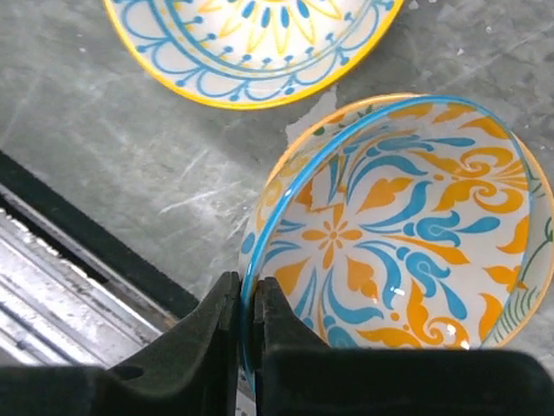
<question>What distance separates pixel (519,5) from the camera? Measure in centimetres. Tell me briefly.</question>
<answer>Relative to the camera, pixel (519,5) sits at a depth of 21.8 centimetres.</answer>
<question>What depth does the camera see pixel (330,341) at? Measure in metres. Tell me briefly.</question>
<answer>Pixel (330,341) lies at roughly 0.186 metres from the camera.</answer>
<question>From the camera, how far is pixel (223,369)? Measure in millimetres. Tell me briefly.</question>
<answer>The estimated depth of pixel (223,369) from the camera is 75 millimetres.</answer>
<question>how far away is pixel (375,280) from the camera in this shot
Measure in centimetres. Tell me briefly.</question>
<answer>The z-distance from the camera to pixel (375,280) is 19.7 centimetres.</answer>
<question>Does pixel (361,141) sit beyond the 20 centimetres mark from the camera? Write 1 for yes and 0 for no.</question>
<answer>0</answer>
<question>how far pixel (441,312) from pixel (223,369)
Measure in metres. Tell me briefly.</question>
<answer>The actual distance between pixel (441,312) and pixel (223,369) is close to 0.144 metres.</answer>
